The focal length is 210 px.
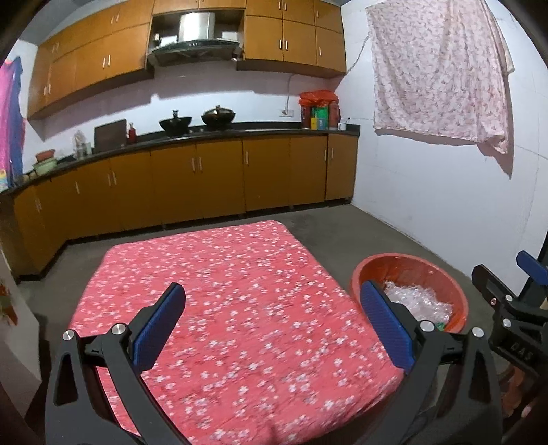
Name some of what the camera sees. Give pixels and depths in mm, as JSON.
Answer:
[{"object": "red flowered worktop", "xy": [239, 308], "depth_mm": 332}]

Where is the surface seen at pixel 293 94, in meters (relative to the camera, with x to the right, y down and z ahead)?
(0.224, -1.459, 2.082)

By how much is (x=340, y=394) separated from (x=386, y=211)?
1.848 metres

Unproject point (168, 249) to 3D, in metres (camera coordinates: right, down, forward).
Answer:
(-0.278, 0.070, 0.506)

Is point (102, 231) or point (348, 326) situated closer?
point (348, 326)

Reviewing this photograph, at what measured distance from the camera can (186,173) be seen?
1.566 meters

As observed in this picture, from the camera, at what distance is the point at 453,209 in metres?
1.060

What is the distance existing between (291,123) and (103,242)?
90.96 inches

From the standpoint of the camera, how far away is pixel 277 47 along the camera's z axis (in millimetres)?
1493

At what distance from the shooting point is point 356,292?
1.152 ft

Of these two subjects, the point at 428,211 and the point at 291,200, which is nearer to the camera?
the point at 428,211

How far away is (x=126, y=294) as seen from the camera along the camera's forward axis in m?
0.338

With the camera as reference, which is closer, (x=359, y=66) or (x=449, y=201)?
(x=449, y=201)

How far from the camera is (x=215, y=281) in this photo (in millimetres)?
397

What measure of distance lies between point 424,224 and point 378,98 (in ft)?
3.750

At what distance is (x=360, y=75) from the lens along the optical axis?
63.75 inches

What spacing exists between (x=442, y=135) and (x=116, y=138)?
111.79 inches

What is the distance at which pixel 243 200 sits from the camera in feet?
5.984
